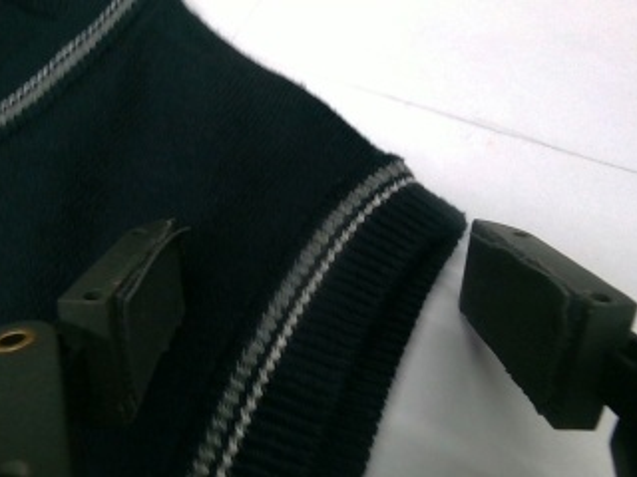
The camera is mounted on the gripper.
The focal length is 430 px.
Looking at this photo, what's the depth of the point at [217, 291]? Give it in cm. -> about 9.4 cm
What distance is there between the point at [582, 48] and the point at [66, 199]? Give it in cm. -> about 16.5 cm
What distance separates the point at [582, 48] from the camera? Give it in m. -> about 0.148 m
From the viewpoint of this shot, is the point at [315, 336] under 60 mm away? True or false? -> false
